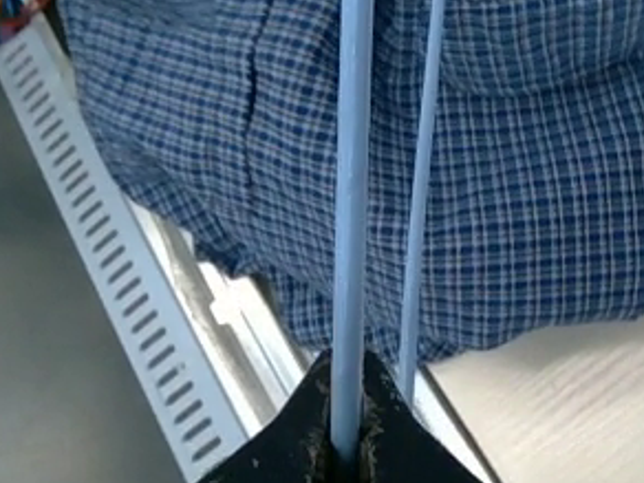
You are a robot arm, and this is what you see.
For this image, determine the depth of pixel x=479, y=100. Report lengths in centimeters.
30.1
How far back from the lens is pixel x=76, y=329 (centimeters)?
47.4
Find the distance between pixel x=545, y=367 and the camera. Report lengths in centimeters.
36.3
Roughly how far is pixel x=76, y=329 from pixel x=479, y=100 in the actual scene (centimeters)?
27.3
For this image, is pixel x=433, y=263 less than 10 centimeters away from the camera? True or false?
False
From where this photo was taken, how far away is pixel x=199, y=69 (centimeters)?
35.1
